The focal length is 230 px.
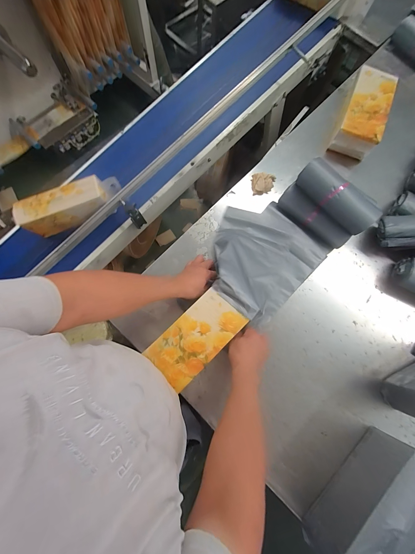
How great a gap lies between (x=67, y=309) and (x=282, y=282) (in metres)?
0.544

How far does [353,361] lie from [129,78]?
2236mm

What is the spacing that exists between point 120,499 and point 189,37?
116.45 inches

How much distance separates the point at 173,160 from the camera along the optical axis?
886 millimetres

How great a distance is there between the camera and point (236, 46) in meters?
1.045

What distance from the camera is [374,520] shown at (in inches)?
17.83

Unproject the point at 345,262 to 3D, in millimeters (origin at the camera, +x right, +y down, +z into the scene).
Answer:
(434, -47, 729)

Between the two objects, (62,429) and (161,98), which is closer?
(62,429)

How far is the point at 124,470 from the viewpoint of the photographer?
0.209 metres

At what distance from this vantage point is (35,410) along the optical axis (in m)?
0.194

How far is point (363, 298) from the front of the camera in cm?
70.5

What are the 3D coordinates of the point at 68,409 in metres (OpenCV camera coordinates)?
(-0.131, 0.125, 0.218)

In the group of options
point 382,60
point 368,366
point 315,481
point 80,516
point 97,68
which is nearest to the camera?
point 80,516

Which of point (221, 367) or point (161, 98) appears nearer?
point (221, 367)

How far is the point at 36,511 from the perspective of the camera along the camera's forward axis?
0.484ft

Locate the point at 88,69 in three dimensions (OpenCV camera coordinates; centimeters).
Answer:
(-75.4, -131.6, 146.9)

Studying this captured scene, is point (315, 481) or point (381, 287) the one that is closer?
point (315, 481)

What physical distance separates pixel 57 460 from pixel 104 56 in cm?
202.2

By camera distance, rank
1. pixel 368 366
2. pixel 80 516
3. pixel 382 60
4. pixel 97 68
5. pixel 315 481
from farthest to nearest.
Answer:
pixel 97 68, pixel 382 60, pixel 368 366, pixel 315 481, pixel 80 516

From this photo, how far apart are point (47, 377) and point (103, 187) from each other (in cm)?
78.0

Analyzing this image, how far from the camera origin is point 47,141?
1552 millimetres

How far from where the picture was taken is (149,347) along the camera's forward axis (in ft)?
1.850

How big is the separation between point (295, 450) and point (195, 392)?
0.290 metres
